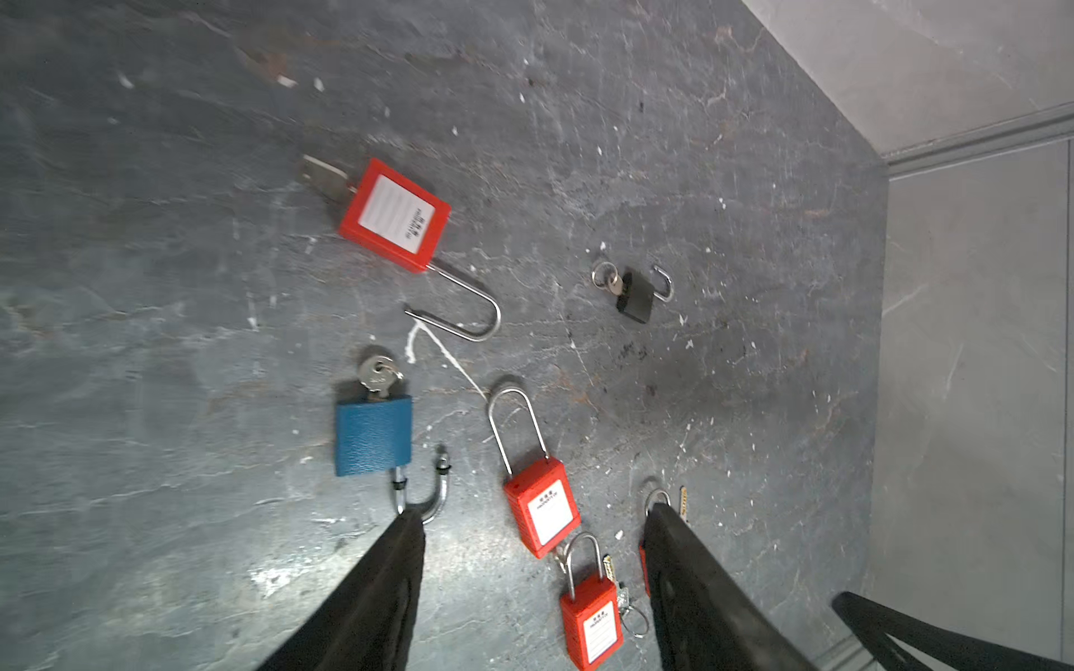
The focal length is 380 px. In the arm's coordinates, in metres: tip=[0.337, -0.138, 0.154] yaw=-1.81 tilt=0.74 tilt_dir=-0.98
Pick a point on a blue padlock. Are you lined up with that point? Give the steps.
Blue padlock: pixel (373, 435)
Going straight down, the gripper lands at: (405, 430)
Error right in the image ≈ -0.016 m
Error up in the image ≈ 0.000 m
Image right, in the arm's axes = (cos(yaw), sin(yaw)) = (cos(-1.81), sin(-1.81)) = (-0.237, -0.972)
Image up, in the arm's axes = (-sin(yaw), cos(yaw)) = (0.972, -0.237)
Move = error right × image right + error up × image up = -0.016 × (-0.237, -0.972) + 0.000 × (0.972, -0.237) = (0.004, 0.016) m
Goal = tip + move = (0.337, -0.138) + (0.004, 0.016) = (0.341, -0.122) m
Distance to move = √(0.004² + 0.016²) = 0.016 m
Lined up (within 0.02 m)? 0.016 < 0.02, so yes
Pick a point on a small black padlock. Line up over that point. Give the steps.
Small black padlock: pixel (636, 296)
Going straight down, the gripper lands at: (405, 430)
Error right in the image ≈ 0.177 m
Error up in the image ≈ 0.078 m
Image right, in the arm's axes = (cos(yaw), sin(yaw)) = (cos(-1.81), sin(-1.81)) = (-0.237, -0.972)
Image up, in the arm's axes = (-sin(yaw), cos(yaw)) = (0.972, -0.237)
Move = error right × image right + error up × image up = 0.177 × (-0.237, -0.972) + 0.078 × (0.972, -0.237) = (0.034, -0.191) m
Goal = tip + move = (0.337, -0.138) + (0.034, -0.191) = (0.371, -0.329) m
Distance to move = √(0.034² + (-0.191)²) = 0.194 m
Lined up before the move (within 0.02 m)? 0.194 ≥ 0.02, so no
